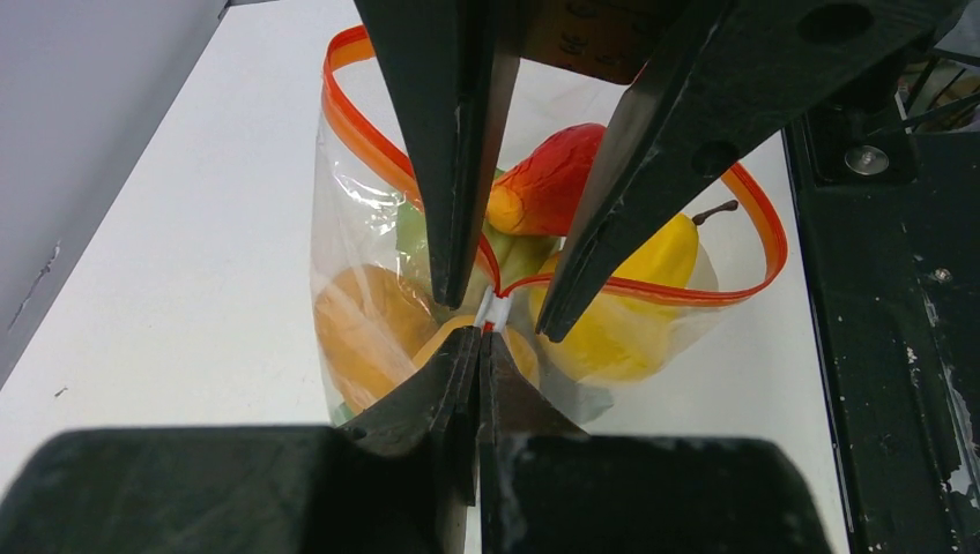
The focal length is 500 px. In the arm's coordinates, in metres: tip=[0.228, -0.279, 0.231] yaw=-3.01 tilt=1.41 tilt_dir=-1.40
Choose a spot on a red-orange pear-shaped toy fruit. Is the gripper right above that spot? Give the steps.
Red-orange pear-shaped toy fruit: at (535, 193)
Where the gripper would land: (559, 466)
Error right in the image: about 0.013 m, after correcting for the viewing angle (in raw pixels, the point is left of the landing spot)
Error up in the image: about 0.084 m
Image right, in the arm's axes = (cos(yaw), sin(yaw)) = (cos(-3.01), sin(-3.01)) = (-0.991, -0.131)
Image up, in the arm's axes = (-sin(yaw), cos(yaw)) = (0.131, -0.991)
Move = error right * image right + error up * image up = 0.013 * (-0.991, -0.131) + 0.084 * (0.131, -0.991) = (-0.002, -0.085) m
New position = tip + move = (0.228, -0.279) + (-0.002, -0.085) = (0.226, -0.364) m
Length of the move = sqrt((-0.002)^2 + (-0.085)^2) = 0.085 m
Lined up (within 0.02 m)? 0.085 >= 0.02, so no
